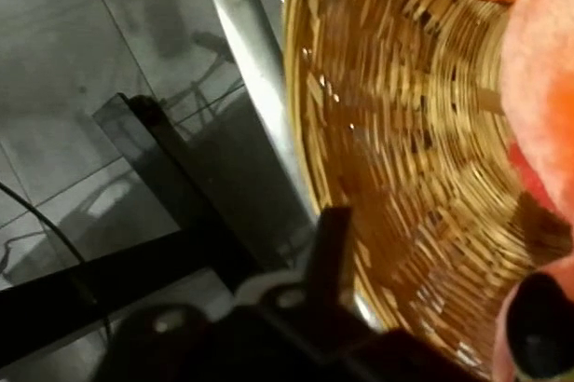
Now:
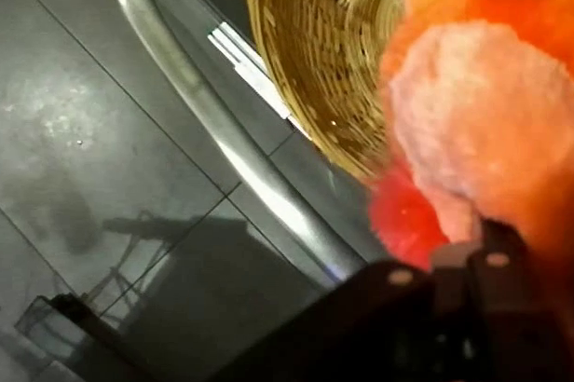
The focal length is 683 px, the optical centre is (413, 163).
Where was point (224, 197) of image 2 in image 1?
hidden
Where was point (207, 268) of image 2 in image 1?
hidden
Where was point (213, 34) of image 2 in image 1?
out of view
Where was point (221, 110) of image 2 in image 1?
[260, 46]
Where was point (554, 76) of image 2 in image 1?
moved
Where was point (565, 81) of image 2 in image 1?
moved
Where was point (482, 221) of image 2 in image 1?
moved
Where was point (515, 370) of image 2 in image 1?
on the gripper
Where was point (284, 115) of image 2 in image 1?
hidden
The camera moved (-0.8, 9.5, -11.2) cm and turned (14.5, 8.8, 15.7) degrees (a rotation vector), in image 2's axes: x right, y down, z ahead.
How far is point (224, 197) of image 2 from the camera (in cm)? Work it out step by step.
In image 1: hidden, so can't triangulate
Depth by eye ≈ 127.4 cm
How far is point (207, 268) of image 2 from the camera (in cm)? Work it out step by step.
In image 1: hidden, so can't triangulate
Depth by eye ≈ 124.3 cm
